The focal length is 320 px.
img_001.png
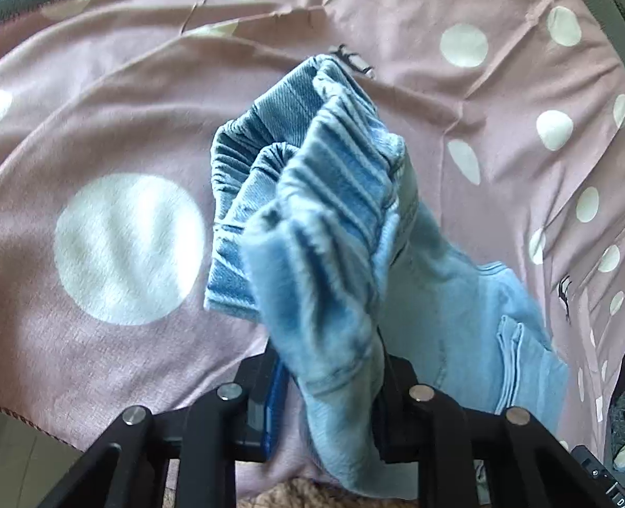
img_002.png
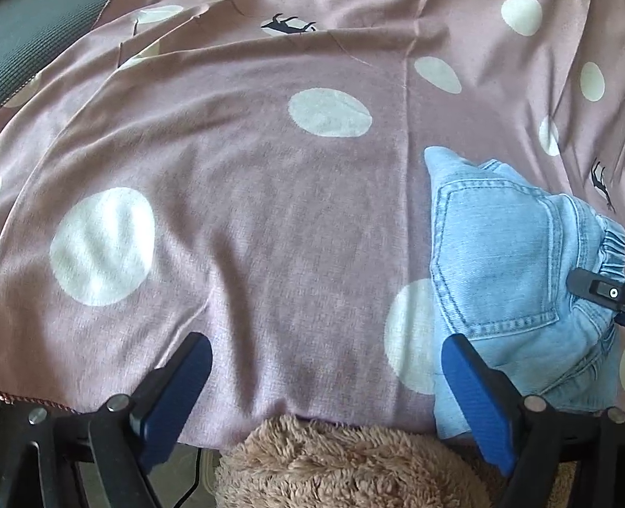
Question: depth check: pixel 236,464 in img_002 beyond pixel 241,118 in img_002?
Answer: no

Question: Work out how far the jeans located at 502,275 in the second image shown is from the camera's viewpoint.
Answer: Its depth is about 166 mm.

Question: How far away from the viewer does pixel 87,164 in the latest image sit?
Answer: Approximately 158 mm.

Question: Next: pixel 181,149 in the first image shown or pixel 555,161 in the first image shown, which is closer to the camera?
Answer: Pixel 181,149 in the first image shown, it seems.

